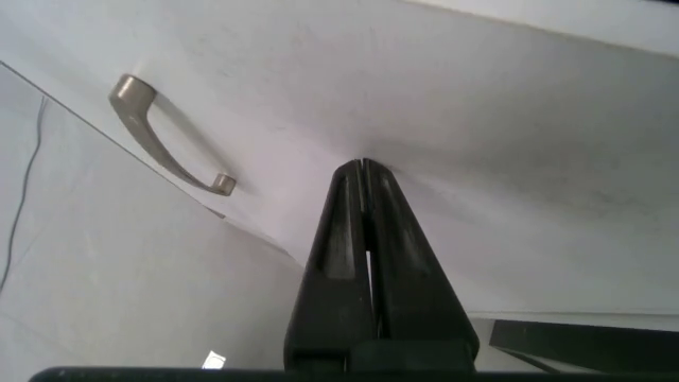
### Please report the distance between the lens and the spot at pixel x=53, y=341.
Around 942 mm

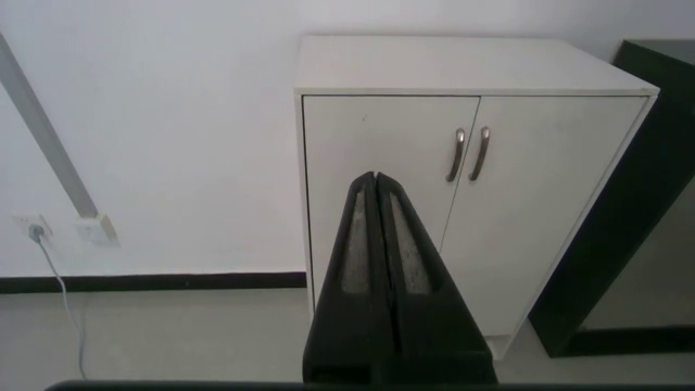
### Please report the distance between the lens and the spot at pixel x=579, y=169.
Around 558 mm

